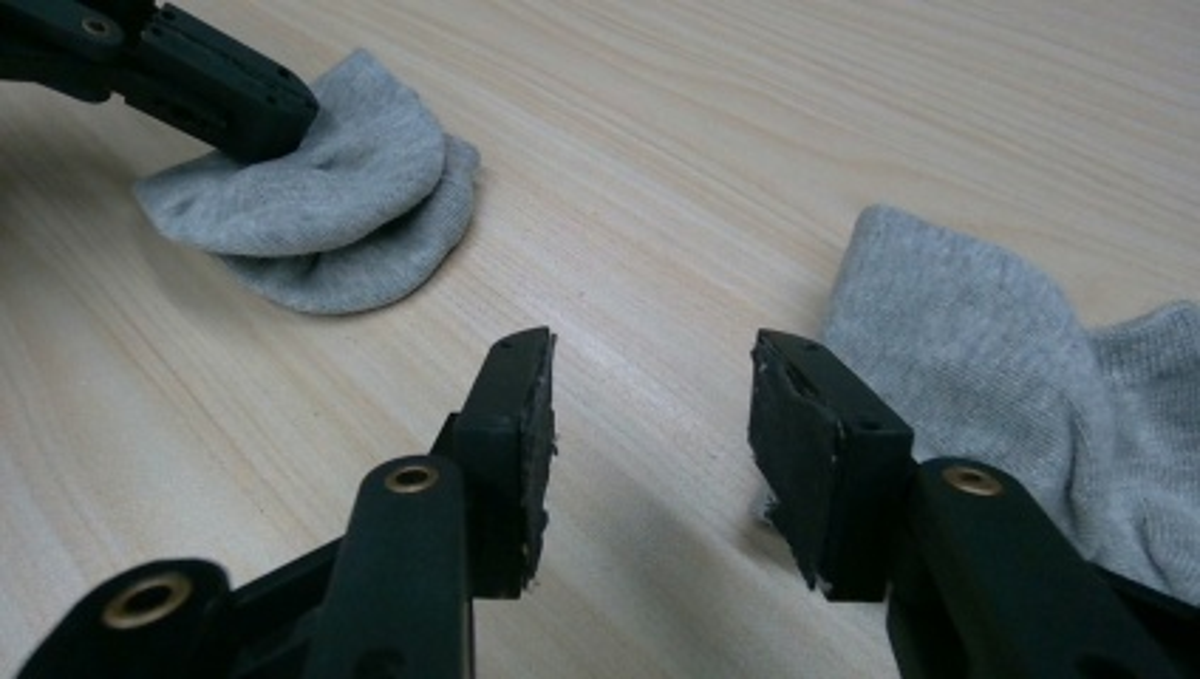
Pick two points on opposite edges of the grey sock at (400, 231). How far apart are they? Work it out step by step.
Actual size ≈ 6.0 cm
Opposite edges: (270, 299), (471, 195)
Apparent size = √((471 - 270)² + (299 - 195)²) = 226 px
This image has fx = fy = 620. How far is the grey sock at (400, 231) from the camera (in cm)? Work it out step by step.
Depth = focal length × actual size / apparent size = 620 × 6.0 / 226 = 16.5 cm
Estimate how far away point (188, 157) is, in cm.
19.7
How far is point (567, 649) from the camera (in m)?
0.116
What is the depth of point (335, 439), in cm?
14.1
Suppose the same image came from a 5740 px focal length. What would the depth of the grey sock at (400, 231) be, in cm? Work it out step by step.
Depth = focal length × actual size / apparent size = 5740 × 6.0 / 226 = 152.4 cm
